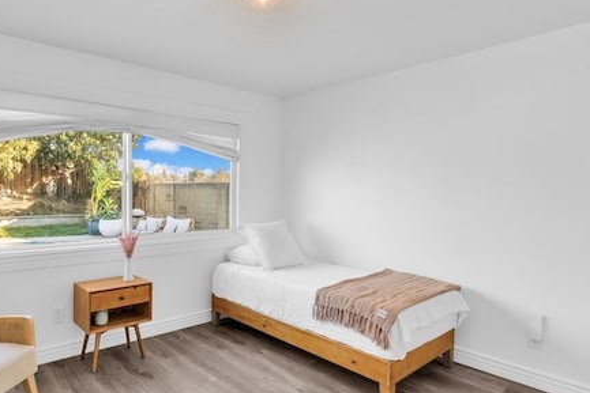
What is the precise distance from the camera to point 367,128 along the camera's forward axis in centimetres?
385

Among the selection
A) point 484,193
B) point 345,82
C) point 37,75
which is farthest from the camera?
point 345,82

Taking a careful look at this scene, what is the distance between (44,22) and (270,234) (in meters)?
2.46

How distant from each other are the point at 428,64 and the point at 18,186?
3.37 m

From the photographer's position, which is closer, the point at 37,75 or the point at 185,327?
the point at 37,75

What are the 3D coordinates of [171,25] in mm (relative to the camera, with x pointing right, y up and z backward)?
(-813, 1117, -2513)

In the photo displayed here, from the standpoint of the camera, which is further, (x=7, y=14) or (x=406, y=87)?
(x=406, y=87)

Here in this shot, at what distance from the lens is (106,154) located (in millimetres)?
3213

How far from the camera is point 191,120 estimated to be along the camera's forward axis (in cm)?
368

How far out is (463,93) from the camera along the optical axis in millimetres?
3267

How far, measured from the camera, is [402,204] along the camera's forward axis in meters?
3.60

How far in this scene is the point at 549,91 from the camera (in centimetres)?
290

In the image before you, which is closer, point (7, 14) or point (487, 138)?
point (7, 14)

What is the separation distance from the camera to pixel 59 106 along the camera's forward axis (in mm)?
2800

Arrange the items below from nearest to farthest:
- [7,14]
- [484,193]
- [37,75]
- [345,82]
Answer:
[7,14] < [37,75] < [484,193] < [345,82]

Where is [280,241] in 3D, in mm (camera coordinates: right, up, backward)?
(-160, -425, -3792)

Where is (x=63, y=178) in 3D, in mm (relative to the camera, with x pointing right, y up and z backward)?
(-1854, 142, -2975)

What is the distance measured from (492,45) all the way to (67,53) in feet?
10.3

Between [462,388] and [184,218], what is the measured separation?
2.59 meters

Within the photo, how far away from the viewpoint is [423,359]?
2.84 meters

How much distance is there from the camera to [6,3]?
211 cm

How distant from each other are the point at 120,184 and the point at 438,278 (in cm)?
274

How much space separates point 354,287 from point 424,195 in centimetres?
104
